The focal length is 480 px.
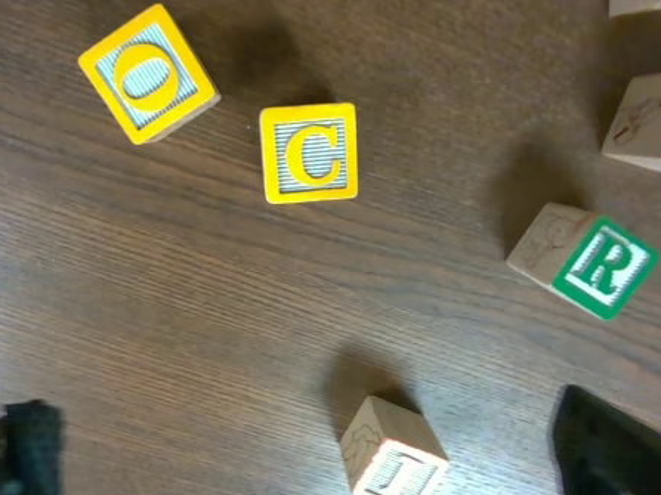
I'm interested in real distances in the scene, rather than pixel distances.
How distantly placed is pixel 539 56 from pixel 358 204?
0.285 feet

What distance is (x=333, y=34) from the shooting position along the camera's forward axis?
0.174 meters

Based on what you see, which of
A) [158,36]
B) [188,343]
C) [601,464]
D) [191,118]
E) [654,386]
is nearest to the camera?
[601,464]

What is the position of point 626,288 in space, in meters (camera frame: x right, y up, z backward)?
(0.107, -0.015, -0.182)

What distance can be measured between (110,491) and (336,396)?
110 mm

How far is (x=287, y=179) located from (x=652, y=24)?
0.153 metres

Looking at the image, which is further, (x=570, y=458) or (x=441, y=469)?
(x=441, y=469)

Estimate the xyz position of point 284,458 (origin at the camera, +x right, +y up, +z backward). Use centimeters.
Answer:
(-2.1, -9.5, -21.2)

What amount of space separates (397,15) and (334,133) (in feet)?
0.189

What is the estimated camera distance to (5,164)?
16.7 centimetres

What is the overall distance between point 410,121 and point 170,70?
9.0 centimetres

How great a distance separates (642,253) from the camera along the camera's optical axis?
180mm

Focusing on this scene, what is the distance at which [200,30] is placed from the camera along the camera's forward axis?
0.547ft

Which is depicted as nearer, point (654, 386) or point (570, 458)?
point (570, 458)

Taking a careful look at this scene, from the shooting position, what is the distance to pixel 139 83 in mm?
140

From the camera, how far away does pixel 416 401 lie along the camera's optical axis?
0.215 meters

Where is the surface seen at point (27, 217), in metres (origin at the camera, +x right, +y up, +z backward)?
(-0.115, 0.011, -0.172)

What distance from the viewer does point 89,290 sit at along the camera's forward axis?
18.2 cm

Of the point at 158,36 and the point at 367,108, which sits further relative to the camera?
the point at 367,108

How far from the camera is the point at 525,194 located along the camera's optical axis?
0.655ft

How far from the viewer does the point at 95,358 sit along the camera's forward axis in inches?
7.44

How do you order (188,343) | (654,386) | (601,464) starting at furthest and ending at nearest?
(654,386) > (188,343) > (601,464)

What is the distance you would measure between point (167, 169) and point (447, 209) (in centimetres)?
11.0
